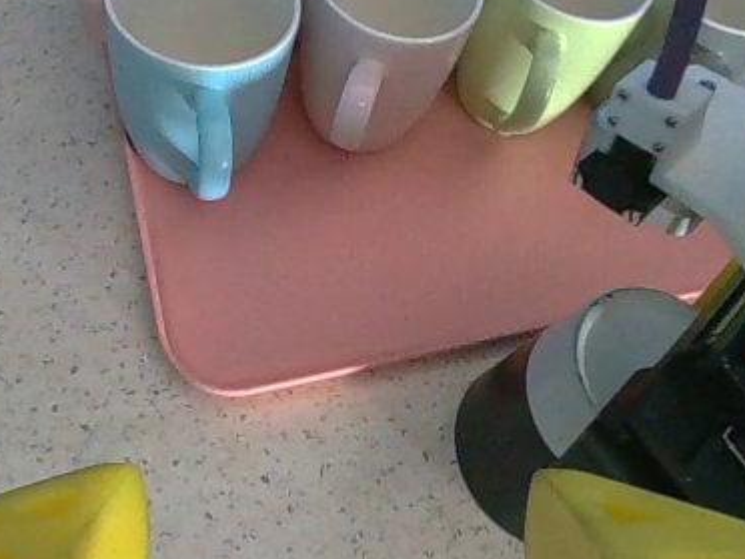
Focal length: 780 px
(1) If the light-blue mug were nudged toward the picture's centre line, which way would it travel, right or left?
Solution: Right
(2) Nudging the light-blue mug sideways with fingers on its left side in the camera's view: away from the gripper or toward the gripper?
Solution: Toward the gripper
